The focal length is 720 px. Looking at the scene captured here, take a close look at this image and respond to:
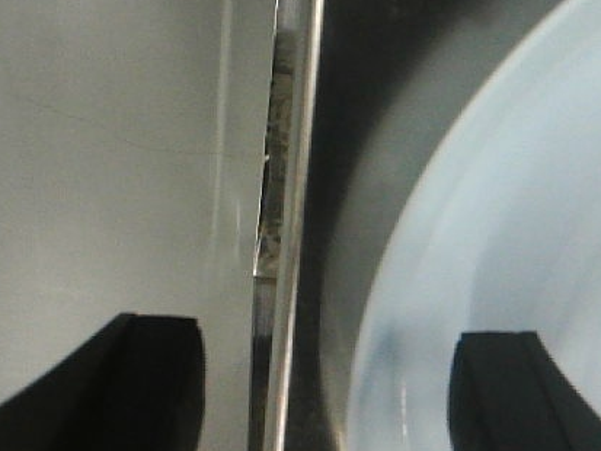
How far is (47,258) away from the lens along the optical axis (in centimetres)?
87.0

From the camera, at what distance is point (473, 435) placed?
96 millimetres

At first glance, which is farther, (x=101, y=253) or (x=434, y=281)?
(x=101, y=253)

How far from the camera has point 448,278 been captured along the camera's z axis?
12.3 cm

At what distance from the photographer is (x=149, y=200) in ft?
2.893

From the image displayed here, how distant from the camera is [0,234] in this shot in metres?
0.879

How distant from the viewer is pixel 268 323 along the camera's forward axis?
13.0 centimetres

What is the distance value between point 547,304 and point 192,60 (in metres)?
0.790

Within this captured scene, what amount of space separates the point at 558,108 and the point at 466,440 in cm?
5.5

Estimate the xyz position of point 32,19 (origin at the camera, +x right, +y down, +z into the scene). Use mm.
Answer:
(-307, -237, 831)

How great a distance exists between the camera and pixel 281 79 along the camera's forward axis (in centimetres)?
11.9

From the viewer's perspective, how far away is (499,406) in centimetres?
9.5

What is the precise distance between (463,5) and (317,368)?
0.222 ft

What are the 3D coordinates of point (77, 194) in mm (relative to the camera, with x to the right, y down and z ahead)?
(-266, -38, 866)

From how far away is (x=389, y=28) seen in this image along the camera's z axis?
113 millimetres

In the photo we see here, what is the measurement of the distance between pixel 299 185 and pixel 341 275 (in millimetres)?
18

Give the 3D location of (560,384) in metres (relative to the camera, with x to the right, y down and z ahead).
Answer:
(0.036, 0.022, 0.098)

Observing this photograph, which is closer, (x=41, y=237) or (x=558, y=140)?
(x=558, y=140)

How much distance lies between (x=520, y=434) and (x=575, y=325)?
0.045 m

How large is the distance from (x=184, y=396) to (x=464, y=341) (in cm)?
4.2
